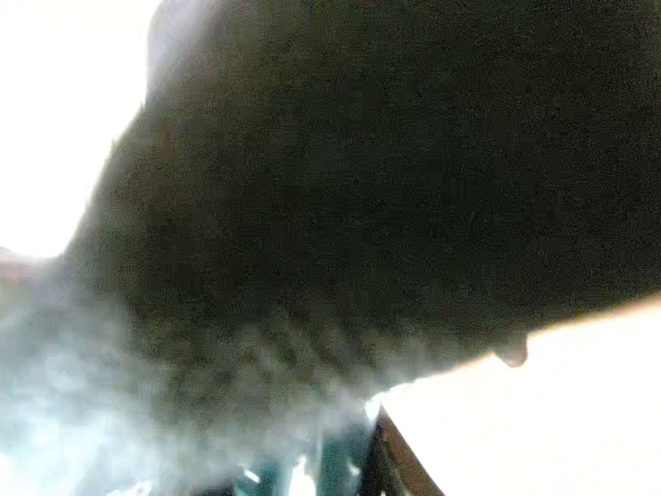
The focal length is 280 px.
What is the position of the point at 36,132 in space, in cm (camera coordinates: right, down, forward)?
(-40.3, -14.8, 33.0)

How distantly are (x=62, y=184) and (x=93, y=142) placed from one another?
7.6cm

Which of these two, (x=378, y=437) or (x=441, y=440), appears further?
(x=441, y=440)

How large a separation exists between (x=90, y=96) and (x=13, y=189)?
0.162 meters

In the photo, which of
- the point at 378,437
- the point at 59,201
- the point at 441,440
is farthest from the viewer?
the point at 59,201

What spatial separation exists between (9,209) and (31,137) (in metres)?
0.104

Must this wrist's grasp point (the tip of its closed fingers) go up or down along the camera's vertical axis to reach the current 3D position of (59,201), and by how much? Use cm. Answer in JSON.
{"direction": "up", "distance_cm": 11.5}

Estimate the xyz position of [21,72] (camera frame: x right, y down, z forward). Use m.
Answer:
(-0.389, -0.207, 0.299)

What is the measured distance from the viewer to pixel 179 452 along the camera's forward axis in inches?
2.40

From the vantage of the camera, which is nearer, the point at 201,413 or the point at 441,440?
the point at 201,413

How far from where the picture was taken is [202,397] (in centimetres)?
6.2

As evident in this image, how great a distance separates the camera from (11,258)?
0.060 meters

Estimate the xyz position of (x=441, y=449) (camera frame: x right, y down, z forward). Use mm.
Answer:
(91, 159, 251)

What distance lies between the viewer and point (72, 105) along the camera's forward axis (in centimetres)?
34.7

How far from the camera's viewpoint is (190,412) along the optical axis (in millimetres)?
61

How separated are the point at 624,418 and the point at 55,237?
2.103 ft

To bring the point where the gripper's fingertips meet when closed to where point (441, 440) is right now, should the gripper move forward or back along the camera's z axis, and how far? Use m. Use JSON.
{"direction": "forward", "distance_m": 0.155}

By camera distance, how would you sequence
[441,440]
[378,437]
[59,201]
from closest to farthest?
[378,437] < [441,440] < [59,201]

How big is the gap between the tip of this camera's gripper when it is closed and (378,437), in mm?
44

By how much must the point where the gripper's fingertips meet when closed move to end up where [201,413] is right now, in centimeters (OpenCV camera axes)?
(-1.8, -1.3, -3.3)

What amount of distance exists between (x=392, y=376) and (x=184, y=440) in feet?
0.166

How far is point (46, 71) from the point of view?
31.7 cm

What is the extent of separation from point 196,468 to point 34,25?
508 millimetres

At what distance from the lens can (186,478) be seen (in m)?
0.058

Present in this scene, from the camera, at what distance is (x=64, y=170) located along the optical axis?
0.368 metres

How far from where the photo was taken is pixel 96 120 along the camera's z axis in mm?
373

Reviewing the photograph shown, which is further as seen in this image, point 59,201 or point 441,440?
point 59,201
